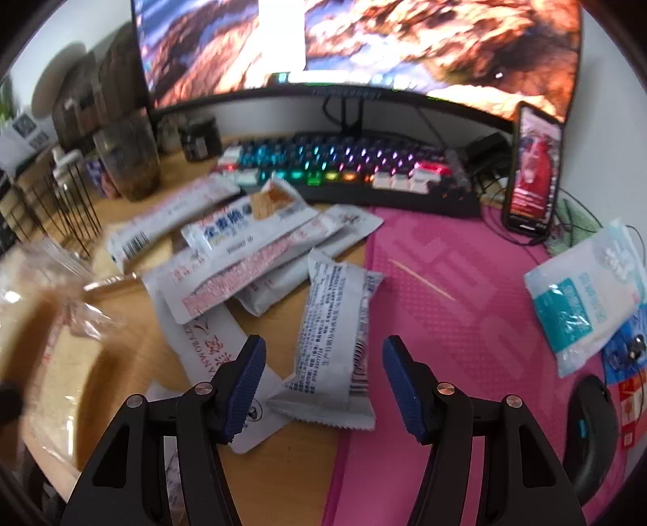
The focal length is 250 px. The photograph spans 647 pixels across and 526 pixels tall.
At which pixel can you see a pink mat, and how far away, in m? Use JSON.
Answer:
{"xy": [465, 304], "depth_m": 0.168}

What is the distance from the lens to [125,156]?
0.731 feet

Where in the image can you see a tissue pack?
(586, 300)

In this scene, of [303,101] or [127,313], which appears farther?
[303,101]

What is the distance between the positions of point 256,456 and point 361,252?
0.168 m

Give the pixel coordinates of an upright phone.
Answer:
[534, 169]

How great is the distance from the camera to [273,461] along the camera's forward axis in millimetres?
108

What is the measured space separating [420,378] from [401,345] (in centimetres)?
2.3

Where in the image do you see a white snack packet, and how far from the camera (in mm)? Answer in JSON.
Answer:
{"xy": [336, 336], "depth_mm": 128}

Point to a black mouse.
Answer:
(590, 437)

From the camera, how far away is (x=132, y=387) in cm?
12.7

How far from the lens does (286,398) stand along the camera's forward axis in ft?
0.398

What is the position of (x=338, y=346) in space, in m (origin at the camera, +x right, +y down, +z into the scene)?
(0.008, 0.038, 0.124)

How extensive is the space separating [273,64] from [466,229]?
0.268m

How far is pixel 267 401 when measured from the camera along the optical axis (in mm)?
124

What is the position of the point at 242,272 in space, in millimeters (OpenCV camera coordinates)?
(-54, 0, 161)

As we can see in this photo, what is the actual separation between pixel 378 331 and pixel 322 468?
3.70 inches

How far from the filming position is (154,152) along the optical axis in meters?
0.259

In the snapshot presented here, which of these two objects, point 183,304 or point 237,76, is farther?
point 237,76

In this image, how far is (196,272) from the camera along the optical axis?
6.06 inches

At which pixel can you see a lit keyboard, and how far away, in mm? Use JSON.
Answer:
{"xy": [344, 165], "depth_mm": 246}

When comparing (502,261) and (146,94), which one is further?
(146,94)

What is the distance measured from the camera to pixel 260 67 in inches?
7.77
